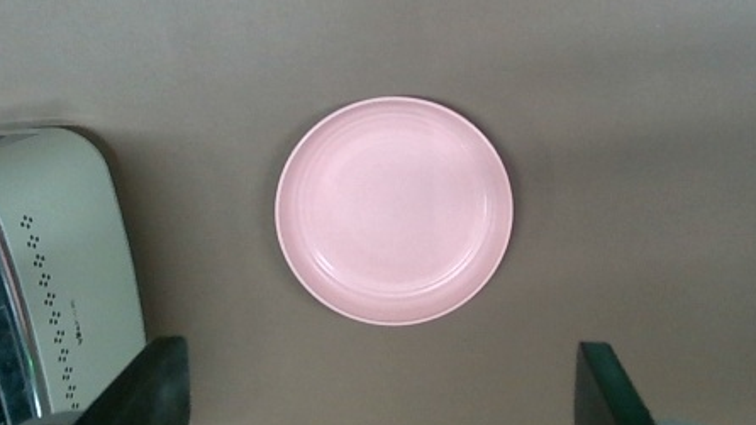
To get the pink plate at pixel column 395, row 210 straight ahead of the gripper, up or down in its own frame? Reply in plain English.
It's down.

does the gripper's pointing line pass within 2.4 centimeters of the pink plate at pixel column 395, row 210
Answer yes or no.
No

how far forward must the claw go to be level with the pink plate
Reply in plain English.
40.2 centimeters in the pointing direction.

